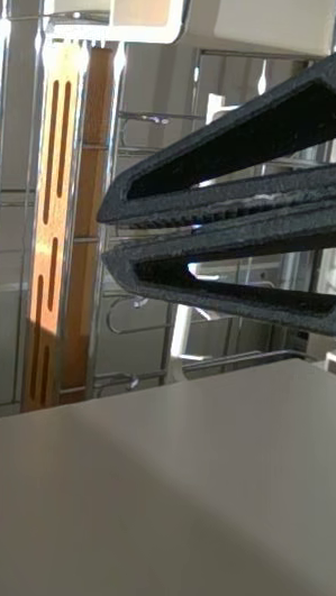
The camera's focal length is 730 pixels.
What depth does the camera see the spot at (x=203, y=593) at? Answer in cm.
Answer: 27.9 centimeters.
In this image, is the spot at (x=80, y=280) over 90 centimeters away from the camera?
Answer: No.
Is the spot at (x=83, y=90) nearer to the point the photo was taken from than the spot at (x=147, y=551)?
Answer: No.
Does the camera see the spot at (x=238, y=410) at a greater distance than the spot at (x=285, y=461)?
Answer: Yes.
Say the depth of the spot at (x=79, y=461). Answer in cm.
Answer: 37.2 centimeters.
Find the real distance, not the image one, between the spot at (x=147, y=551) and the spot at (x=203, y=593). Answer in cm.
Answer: 3.3 centimeters.
